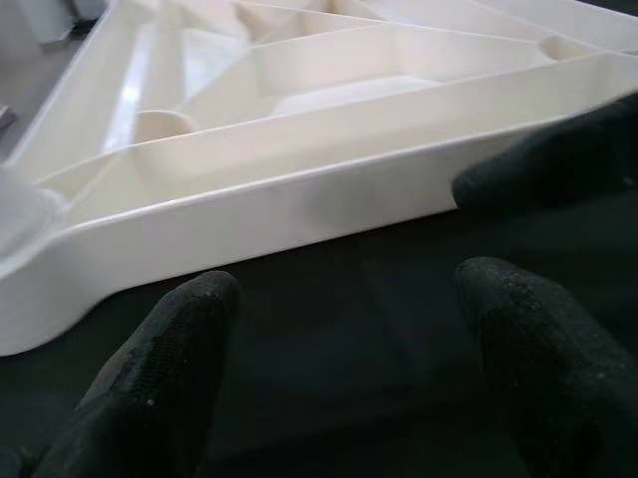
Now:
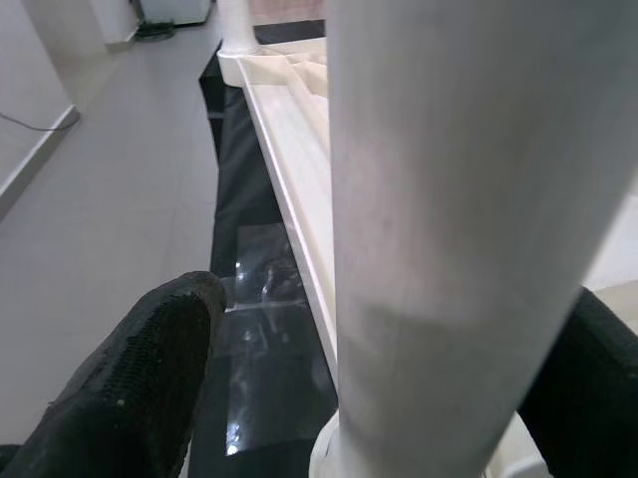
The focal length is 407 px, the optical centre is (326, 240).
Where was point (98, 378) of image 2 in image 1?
on the gripper
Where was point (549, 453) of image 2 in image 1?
on the gripper
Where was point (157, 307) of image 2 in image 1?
on the gripper
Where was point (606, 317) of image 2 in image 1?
on the gripper
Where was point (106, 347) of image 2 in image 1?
on the gripper
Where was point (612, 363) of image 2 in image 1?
on the gripper
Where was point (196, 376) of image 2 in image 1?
on the gripper
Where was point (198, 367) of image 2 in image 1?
on the gripper
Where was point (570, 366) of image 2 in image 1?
on the gripper
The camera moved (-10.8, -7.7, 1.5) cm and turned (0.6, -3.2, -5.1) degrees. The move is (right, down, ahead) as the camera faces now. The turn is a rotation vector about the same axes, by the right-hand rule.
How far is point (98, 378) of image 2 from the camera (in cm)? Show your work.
In image 1: it moves with the camera, so can't triangulate
Depth: about 6.1 cm
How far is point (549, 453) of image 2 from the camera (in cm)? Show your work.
In image 1: it moves with the camera, so can't triangulate
Depth: about 7.0 cm
